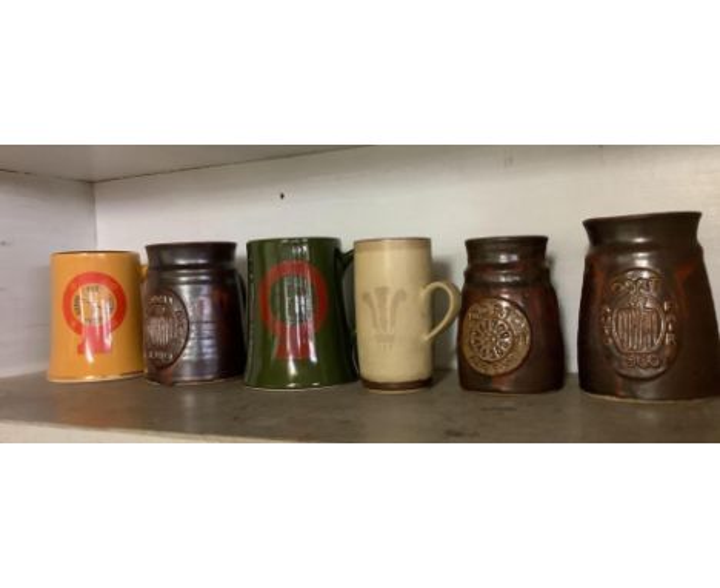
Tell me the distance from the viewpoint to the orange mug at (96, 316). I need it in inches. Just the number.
37.9
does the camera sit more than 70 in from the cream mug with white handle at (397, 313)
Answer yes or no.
No.
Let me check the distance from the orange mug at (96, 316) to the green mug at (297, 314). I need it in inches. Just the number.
8.0
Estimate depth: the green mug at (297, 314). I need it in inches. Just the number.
34.9
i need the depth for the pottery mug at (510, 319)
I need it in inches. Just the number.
32.7
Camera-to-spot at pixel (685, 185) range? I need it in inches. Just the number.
34.7
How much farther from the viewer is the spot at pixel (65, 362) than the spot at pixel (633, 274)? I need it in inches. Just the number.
6.8
